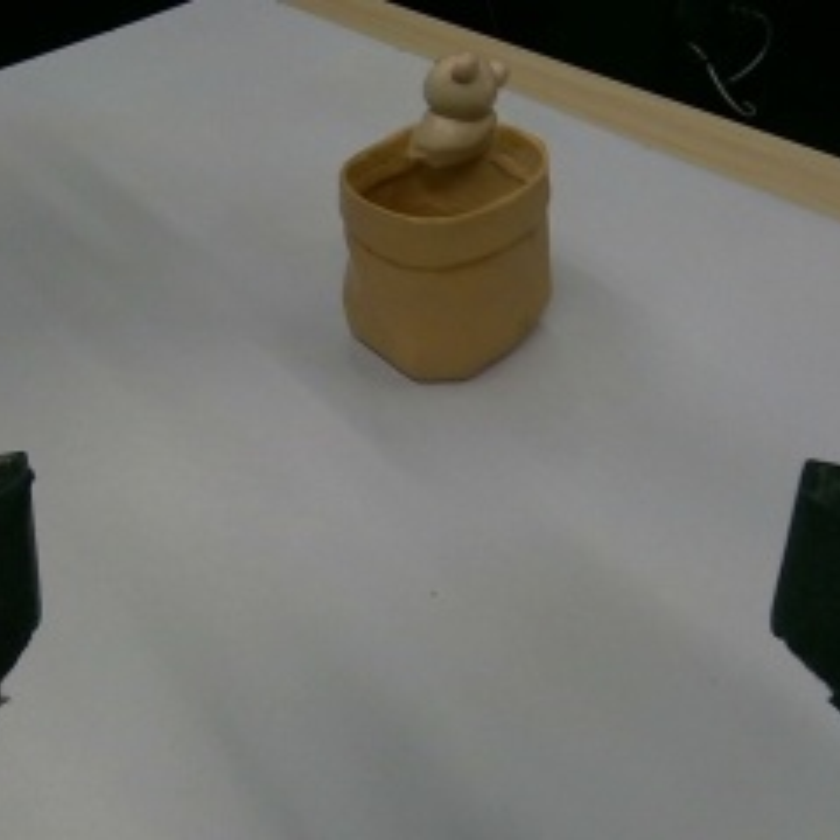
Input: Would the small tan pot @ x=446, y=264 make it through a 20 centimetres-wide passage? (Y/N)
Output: Y
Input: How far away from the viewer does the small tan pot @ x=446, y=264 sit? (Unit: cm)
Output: It's roughly 26.0 centimetres from the lens.
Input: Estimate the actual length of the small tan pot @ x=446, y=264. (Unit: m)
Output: I'd put the small tan pot @ x=446, y=264 at 0.117 metres.
